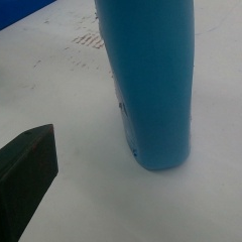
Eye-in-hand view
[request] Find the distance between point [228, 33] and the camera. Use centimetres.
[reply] 28.3 cm
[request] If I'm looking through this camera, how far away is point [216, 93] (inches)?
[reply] 8.7 in
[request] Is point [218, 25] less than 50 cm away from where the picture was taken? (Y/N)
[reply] Y
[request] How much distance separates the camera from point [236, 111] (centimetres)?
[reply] 20.1 cm
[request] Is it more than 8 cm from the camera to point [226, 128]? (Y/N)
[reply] Y
